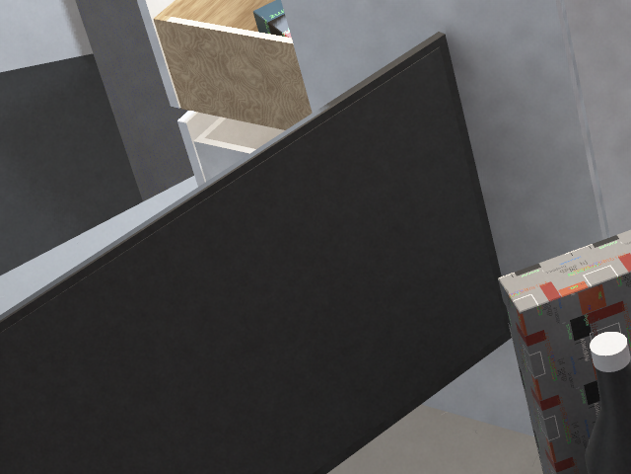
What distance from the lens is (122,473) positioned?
6.188 feet

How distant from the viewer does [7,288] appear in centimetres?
263.9

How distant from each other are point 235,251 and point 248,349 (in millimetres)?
95

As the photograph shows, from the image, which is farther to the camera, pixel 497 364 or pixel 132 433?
pixel 497 364

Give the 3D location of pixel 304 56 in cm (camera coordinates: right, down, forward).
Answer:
(-1.0, -16.3, 208.7)

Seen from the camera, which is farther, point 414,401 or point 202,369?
point 414,401

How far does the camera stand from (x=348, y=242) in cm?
196.1

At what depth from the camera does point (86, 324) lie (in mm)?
1810

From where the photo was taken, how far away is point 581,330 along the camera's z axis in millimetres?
1880

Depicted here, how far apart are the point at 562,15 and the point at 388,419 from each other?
1.373 feet

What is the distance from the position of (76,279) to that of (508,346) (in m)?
0.526

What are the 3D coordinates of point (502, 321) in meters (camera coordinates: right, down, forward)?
(0.172, 0.078, 2.118)

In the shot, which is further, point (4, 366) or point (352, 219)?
point (352, 219)

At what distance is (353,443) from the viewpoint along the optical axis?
2.048m

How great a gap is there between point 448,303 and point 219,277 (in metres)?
0.270

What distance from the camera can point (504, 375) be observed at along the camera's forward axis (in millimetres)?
2190

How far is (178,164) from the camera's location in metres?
3.605

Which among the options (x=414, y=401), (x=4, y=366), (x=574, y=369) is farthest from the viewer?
(x=414, y=401)

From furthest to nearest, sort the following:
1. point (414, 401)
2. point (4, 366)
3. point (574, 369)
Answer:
point (414, 401), point (574, 369), point (4, 366)

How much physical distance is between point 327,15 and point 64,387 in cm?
43.6

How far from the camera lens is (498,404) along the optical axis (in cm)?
222.2

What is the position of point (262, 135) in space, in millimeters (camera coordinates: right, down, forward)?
(-54, -104, 2373)

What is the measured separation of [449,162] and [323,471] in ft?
0.969
